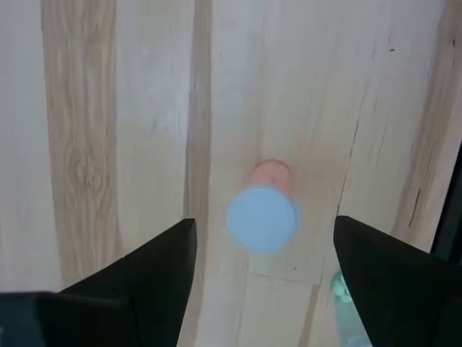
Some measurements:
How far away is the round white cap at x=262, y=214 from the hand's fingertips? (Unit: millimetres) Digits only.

7

